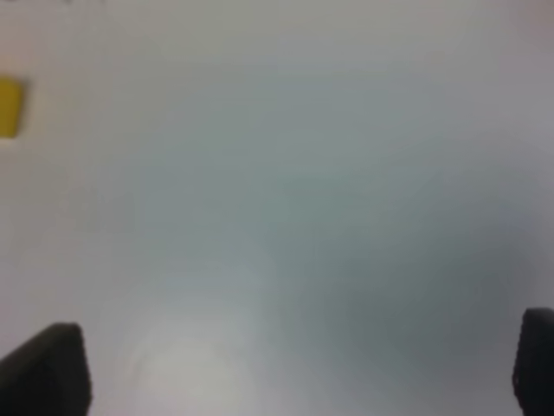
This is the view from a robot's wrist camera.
### In three-dimensional space, how far apart are the spot at pixel column 483, row 273 and the spot at pixel column 254, row 123? Answer in millimetres.
That's roughly 180 mm.

### Compare the depth of the spot at pixel column 550, row 378 and the spot at pixel column 348, row 226; which is closer to the camera?
The spot at pixel column 550, row 378.

### Using depth, how far is the spot at pixel column 348, row 226 from the spot at pixel column 550, row 378? Answer in millimetres.
Close to 242 mm.

### Quick one: depth of the spot at pixel column 483, row 273? Answer in millimetres.
Roughly 335 mm.

### Give an estimate of the distance between the spot at pixel column 83, row 161 and the spot at pixel column 210, row 98. Answer in millimetres.
Roughly 99 mm.

### Quick one: depth of the spot at pixel column 83, row 161? Answer in millimetres.
The camera is 365 mm from the spot at pixel column 83, row 161.

### distance camera the spot at pixel column 254, row 123
Answer in millimetres.
Estimated at 363 mm.

### What depth would a depth sensor at the camera report for the spot at pixel column 56, row 28? Answer in millimetres.
384 mm, roughly.

